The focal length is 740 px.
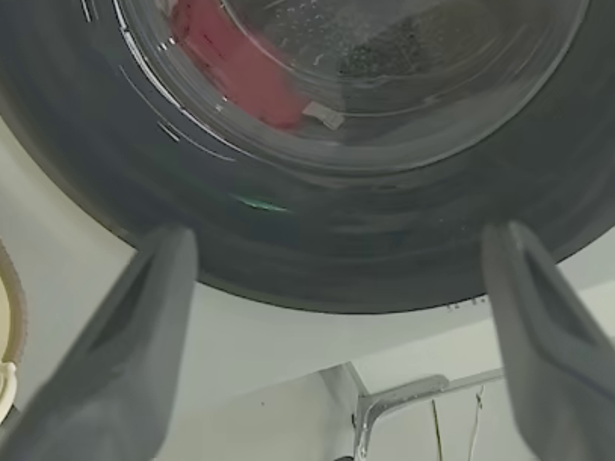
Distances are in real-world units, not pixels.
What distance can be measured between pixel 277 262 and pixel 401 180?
0.10 meters

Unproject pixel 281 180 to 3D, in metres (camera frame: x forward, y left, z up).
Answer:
(0.513, 0.015, 0.035)

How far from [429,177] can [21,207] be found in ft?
0.92

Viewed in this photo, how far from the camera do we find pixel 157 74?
49.3cm

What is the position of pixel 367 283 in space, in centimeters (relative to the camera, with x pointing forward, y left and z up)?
(48.5, -4.2, -3.3)

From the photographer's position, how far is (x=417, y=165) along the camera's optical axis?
491 mm

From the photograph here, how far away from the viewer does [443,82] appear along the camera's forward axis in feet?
1.58

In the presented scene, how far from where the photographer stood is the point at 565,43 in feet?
1.41

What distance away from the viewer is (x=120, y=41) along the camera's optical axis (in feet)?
1.57

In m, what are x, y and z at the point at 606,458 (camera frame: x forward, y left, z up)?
(0.079, -0.032, -0.024)

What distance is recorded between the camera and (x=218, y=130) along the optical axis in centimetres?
51.2

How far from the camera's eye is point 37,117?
1.431ft

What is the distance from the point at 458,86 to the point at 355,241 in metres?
0.12

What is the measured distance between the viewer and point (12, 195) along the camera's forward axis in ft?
1.69

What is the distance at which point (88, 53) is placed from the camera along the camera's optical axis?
46.5cm
